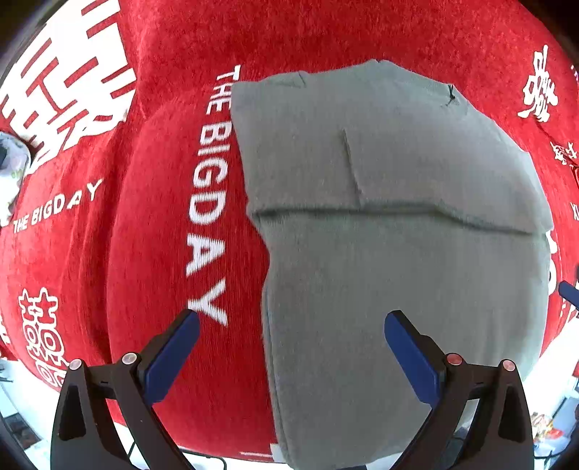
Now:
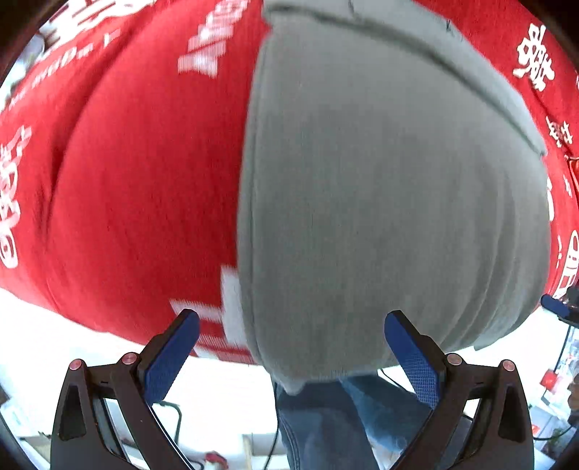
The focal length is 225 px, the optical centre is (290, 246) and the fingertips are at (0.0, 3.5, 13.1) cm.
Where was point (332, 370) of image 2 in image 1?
[356, 457]
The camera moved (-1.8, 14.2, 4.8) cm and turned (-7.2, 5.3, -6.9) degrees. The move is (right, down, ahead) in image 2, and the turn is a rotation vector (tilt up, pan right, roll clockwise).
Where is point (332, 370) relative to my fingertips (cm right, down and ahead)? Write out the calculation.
Same point in image 1: (356, 457)
Lens distortion: too large to triangulate
Estimated depth ≈ 13.8 cm
Right of the camera ≈ 2.9 cm
Down from the camera ≈ 8.7 cm
From the fingertips = (right, down, depth) − fingertips = (2.9, 8.7, 13.8) − (0.0, 3.5, 13.1) = (2.9, 5.2, 0.7) cm
Between the fingers? no
